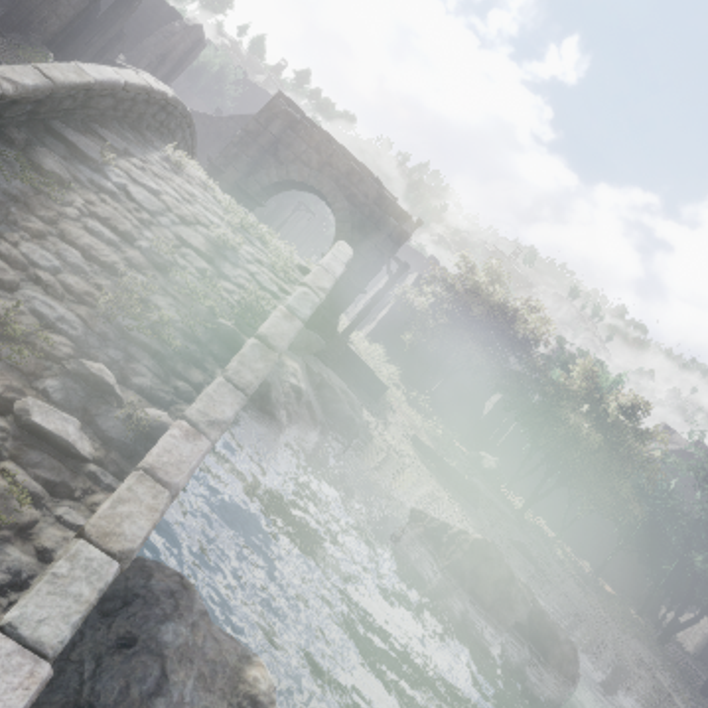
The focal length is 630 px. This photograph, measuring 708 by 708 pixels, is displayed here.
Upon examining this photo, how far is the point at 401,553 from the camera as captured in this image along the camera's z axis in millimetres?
17468

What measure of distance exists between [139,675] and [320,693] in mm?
6005

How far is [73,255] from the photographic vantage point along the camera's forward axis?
6.73 meters

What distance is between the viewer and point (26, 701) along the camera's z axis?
3292 mm

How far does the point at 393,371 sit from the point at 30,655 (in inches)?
1375

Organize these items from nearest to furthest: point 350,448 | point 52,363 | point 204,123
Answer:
point 52,363 < point 350,448 < point 204,123

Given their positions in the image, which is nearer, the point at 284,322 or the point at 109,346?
the point at 109,346

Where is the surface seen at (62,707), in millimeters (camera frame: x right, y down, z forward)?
(-1710, 2099, 4502)

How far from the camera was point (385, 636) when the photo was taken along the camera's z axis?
46.4 feet

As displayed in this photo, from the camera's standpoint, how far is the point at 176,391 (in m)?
6.47

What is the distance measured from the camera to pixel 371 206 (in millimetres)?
24714

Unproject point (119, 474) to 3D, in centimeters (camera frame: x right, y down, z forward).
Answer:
(-180, 90, 556)

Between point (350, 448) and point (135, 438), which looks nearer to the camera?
point (135, 438)

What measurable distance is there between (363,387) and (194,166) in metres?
15.7

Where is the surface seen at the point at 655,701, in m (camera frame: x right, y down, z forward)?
(12.20, 13.68, 25.45)

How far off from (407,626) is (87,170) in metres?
12.2

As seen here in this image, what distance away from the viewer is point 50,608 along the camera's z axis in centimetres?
368

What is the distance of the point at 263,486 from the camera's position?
15.7m

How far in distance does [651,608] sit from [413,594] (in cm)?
4113

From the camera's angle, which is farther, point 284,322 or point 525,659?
point 525,659

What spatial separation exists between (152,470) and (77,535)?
0.74 metres

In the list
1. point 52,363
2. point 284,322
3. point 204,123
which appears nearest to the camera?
point 52,363

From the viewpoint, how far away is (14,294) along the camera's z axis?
6.04 m
